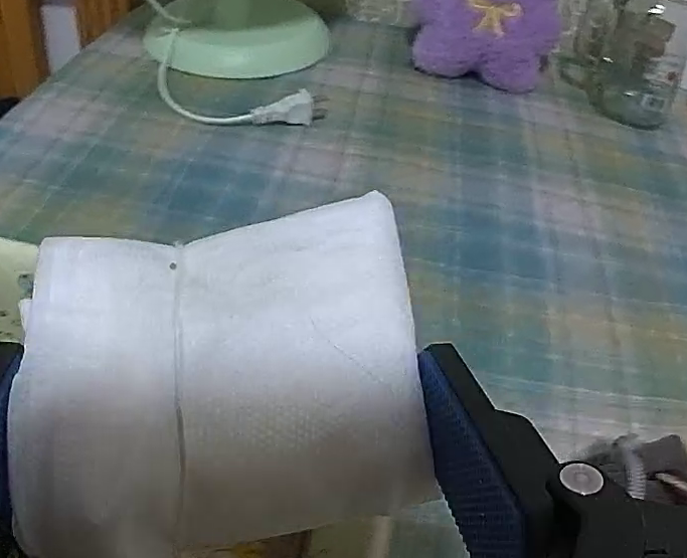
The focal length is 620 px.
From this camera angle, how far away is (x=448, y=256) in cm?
35.6

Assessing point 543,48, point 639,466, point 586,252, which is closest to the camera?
point 639,466

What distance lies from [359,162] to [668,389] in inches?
9.66

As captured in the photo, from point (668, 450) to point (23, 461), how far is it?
0.24m

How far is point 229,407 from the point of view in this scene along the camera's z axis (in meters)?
0.10

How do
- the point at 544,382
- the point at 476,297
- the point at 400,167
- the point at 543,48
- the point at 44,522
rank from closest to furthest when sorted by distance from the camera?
the point at 44,522 < the point at 544,382 < the point at 476,297 < the point at 400,167 < the point at 543,48

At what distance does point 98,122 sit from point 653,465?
40.5cm

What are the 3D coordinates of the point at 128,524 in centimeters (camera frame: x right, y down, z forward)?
(-3.4, 4.3, 9.6)

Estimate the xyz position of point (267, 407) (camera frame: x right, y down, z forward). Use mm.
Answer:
(-12, 22, 104)

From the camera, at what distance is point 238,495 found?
100mm

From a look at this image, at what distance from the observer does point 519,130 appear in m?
0.47

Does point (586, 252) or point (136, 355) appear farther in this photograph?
point (586, 252)

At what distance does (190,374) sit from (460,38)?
1.504 feet

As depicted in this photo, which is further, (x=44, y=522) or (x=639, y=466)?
(x=639, y=466)

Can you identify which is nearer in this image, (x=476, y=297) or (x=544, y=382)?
(x=544, y=382)

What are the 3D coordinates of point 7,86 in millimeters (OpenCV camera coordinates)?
(-432, -244, 690)

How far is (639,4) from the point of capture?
1.454ft

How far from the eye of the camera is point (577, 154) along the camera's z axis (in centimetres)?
45.8

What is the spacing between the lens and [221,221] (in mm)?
352

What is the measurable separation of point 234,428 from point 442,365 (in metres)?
0.04

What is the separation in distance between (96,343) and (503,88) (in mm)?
482

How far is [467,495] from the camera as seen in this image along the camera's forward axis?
0.306 ft

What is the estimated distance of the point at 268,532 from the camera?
10.3 cm
